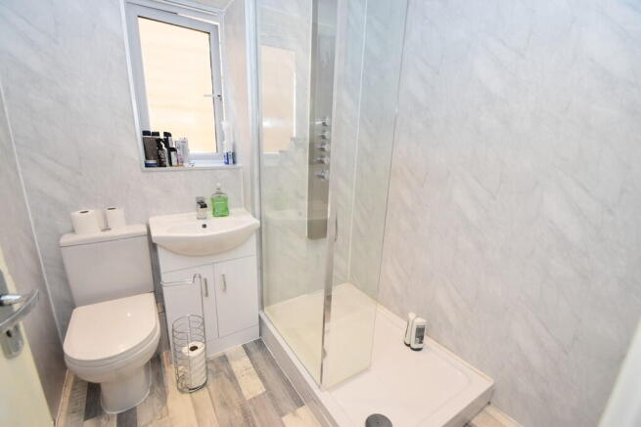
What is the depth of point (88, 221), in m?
1.420
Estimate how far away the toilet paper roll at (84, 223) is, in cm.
147.2
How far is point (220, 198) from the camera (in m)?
1.750
